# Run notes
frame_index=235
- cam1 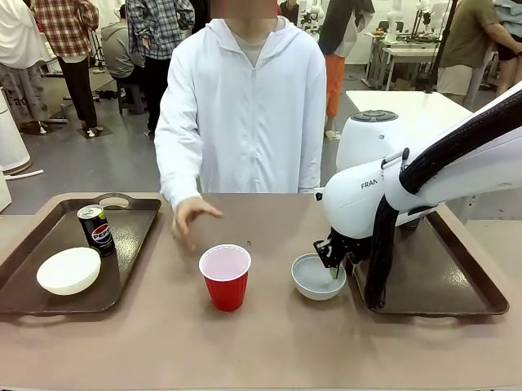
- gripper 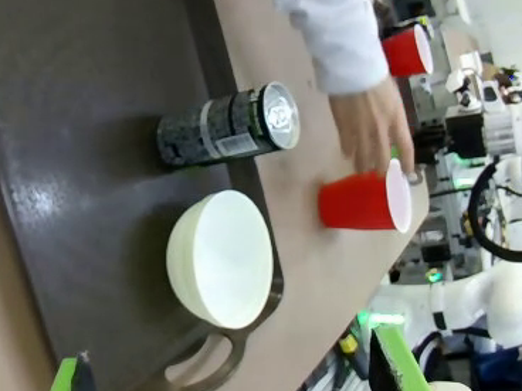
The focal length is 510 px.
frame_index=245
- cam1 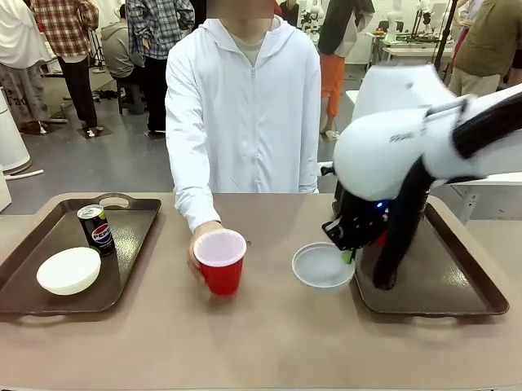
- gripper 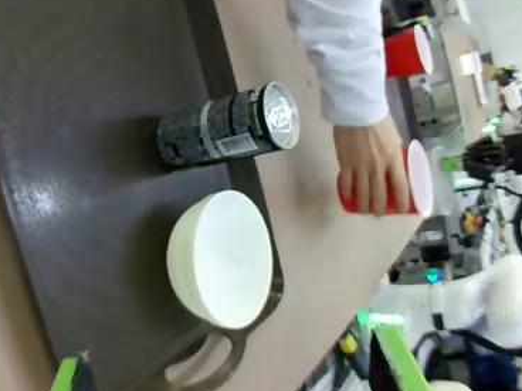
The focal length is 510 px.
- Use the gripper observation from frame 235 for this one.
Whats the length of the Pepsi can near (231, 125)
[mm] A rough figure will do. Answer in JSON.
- {"answer_mm": 120}
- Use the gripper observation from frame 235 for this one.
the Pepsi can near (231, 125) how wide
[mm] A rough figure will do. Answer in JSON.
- {"answer_mm": 47}
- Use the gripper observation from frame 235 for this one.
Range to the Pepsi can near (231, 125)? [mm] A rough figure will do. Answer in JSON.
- {"answer_mm": 375}
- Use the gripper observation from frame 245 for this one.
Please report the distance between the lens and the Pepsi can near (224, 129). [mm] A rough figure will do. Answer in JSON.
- {"answer_mm": 380}
